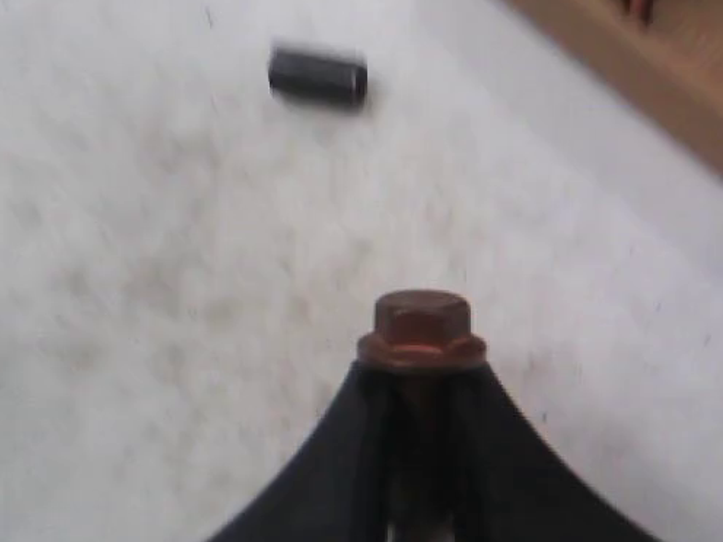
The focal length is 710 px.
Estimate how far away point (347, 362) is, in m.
0.26
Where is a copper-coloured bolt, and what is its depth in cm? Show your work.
Pixel: (421, 335)
Edges: (370, 332), (471, 332)
Apparent size = 471 - 370 = 101 px
Real size ≈ 1.6 cm
Depth = focal length × real size / apparent size = 710 × 1.6 / 101 = 11.2 cm
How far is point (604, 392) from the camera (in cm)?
24.4
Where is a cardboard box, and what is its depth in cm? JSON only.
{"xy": [722, 69], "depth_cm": 27.1}
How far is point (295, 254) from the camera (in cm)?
26.8
